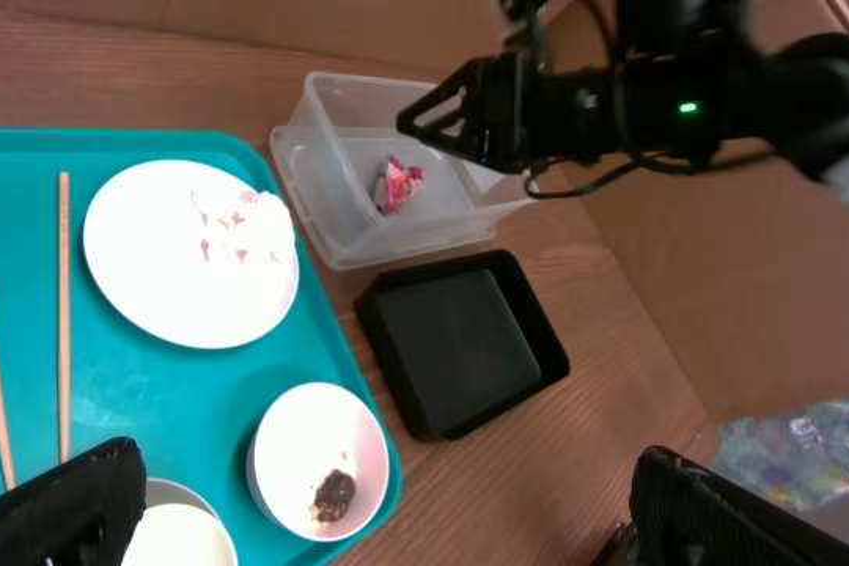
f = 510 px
(1) Does a leftward nudge carry the teal tray at [173, 395] toward the centre or away from the centre of the image?
A) toward the centre B) away from the centre
Solution: B
(2) Suppose the lens faces south horizontally: is the teal tray at [173, 395] more to the west or east of the image centre?
A) east B) west
Solution: A
